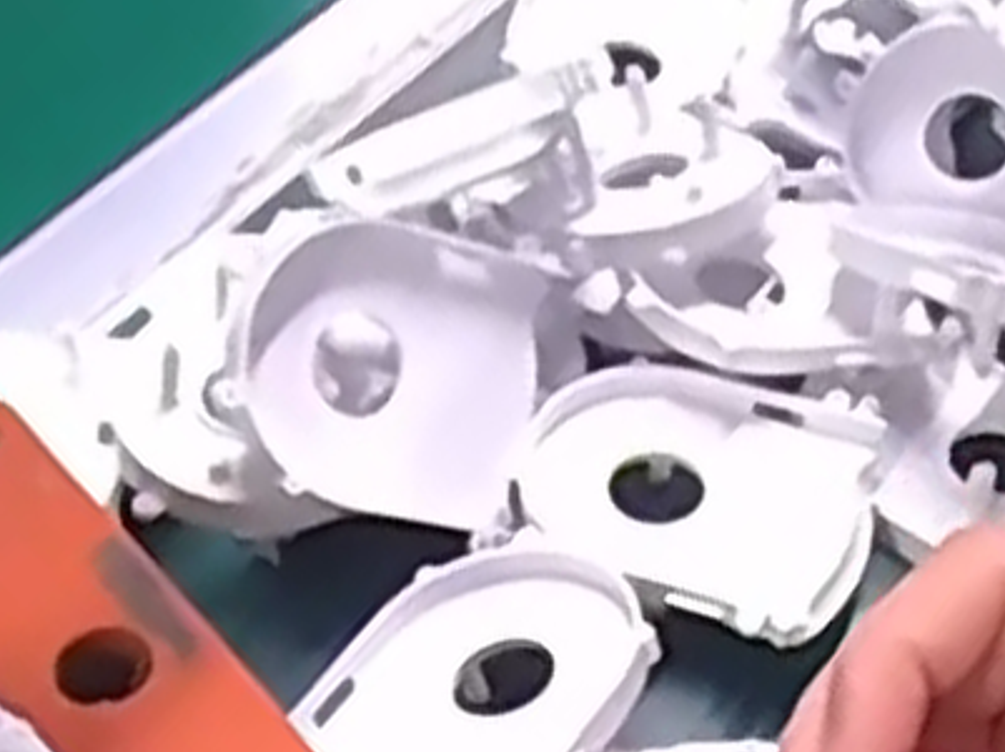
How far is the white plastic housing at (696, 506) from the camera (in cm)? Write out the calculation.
Opposite edges: (524, 436), (873, 546)
Real size ≈ 8.8 cm
Apparent size = √((873 − 524)² + (546 − 436)²) = 366 px
Focal length ≈ 1940 px
Depth = focal length × real size ÷ apparent size = 1940 × 8.8 ÷ 366 = 46.6 cm
